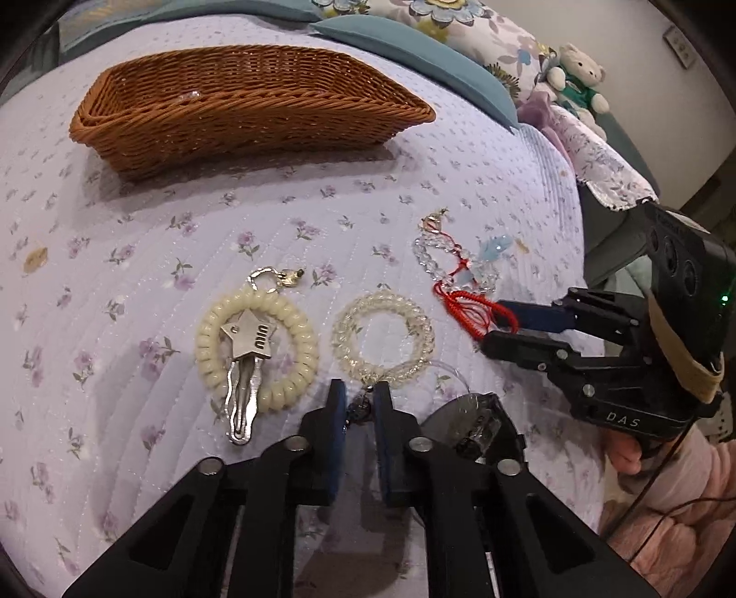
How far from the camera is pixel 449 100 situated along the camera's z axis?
1.660ft

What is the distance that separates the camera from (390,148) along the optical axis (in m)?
0.258

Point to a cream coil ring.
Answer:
(308, 355)

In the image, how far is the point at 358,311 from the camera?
146 mm

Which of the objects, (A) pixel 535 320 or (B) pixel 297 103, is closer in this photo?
(B) pixel 297 103

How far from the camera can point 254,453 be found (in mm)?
94

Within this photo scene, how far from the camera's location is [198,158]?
0.147m

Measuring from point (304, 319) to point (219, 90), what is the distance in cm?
27.3

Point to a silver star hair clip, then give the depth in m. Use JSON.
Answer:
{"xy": [245, 368], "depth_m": 0.103}

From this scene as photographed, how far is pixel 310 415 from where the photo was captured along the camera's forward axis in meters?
0.096

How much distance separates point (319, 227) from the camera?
0.166 m

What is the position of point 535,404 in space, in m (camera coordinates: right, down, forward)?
(0.115, 0.059, 0.156)

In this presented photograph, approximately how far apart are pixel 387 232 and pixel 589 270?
2.176 feet

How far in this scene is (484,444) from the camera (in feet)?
0.297

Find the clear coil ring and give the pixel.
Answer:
(382, 341)

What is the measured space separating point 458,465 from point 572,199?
0.626 meters

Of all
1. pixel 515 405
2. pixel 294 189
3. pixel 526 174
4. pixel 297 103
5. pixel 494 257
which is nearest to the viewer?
pixel 297 103

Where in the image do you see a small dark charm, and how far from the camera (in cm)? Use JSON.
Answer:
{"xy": [360, 410], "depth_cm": 11.8}

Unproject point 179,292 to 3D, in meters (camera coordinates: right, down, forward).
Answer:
(-0.084, -0.010, 0.112)

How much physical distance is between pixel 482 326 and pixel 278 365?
12.7 centimetres

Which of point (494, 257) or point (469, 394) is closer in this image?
point (469, 394)

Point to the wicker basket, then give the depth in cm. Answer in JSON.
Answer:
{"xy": [248, 115], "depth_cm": 12.5}
